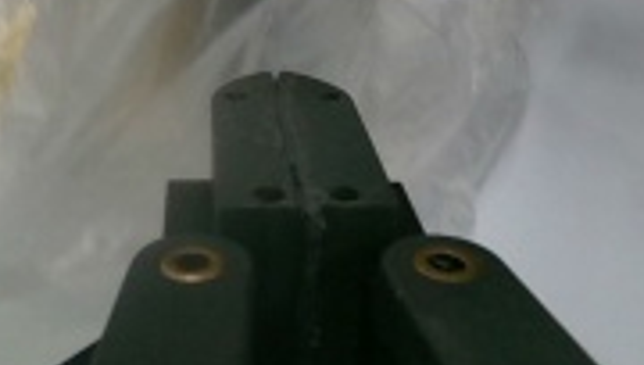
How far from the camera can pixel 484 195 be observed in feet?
1.056

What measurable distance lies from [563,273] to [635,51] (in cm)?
16.8

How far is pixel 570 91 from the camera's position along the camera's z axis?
1.253 ft

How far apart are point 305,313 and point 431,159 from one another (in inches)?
9.73

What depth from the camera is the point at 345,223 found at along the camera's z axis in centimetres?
8.1

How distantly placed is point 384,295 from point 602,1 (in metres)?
0.417

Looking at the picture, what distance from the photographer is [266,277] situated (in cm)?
8.2

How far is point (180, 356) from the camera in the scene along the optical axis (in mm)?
61

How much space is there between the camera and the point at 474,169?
32.9 centimetres

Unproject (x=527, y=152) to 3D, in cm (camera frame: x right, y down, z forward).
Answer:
(8.5, -1.4, 34.6)

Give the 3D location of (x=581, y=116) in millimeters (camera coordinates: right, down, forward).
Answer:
(115, -31, 370)

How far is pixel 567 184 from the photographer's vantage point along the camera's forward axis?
336mm

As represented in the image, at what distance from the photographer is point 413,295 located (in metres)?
0.070

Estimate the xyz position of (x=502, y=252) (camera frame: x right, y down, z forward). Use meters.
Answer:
(0.065, 0.024, 0.303)

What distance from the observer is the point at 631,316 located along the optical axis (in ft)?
0.966
